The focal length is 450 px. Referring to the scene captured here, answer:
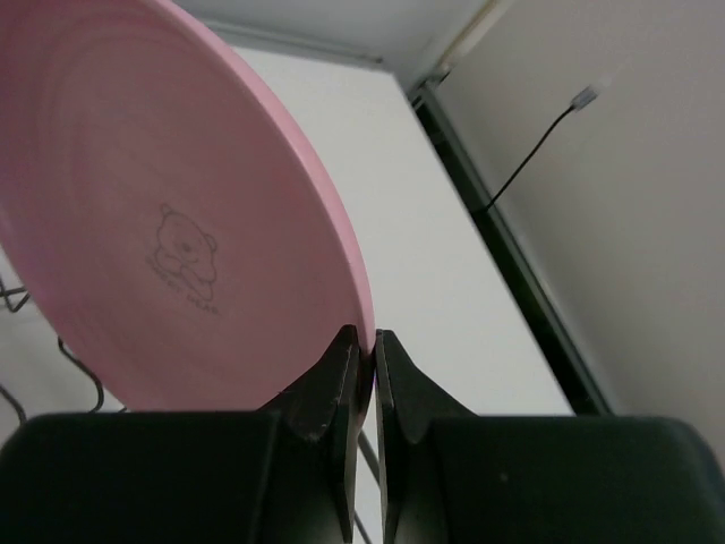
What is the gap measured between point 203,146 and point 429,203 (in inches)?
18.60

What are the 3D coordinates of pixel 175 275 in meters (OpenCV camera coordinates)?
(-0.087, -0.001, 0.197)

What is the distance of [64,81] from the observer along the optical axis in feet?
0.535

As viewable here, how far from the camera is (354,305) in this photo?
0.130 m

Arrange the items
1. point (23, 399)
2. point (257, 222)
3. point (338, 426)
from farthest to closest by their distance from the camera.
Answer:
point (23, 399)
point (257, 222)
point (338, 426)

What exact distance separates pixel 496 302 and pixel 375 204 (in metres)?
0.208

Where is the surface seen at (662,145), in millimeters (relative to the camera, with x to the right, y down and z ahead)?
(425, -192, 642)

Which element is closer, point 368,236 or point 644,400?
point 368,236

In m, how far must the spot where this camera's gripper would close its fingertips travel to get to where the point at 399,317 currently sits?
0.328

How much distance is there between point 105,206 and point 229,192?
0.073 metres

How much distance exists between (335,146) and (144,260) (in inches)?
14.72

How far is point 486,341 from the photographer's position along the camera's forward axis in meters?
0.541

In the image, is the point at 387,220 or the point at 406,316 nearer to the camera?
the point at 406,316

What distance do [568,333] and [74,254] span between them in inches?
29.64

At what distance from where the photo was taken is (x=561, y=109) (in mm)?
730

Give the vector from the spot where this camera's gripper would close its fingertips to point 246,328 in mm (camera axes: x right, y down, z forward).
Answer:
(-51, 0, 43)

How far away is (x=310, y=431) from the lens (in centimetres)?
6.9

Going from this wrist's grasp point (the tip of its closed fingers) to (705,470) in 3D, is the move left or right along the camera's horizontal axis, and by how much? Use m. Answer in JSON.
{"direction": "right", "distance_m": 0.027}

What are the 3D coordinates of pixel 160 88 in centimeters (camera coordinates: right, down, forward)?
(-6.9, -6.2, 14.6)

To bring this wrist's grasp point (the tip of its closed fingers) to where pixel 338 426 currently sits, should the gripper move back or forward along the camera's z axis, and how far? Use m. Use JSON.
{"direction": "back", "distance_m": 0.067}

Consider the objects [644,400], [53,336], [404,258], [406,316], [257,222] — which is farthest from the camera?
[644,400]

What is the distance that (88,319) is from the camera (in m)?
0.221

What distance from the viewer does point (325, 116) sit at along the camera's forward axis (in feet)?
1.810

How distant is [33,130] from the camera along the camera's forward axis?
17.8 centimetres

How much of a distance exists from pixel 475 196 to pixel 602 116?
0.251 meters

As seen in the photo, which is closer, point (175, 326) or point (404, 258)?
point (175, 326)

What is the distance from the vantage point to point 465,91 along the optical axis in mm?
844
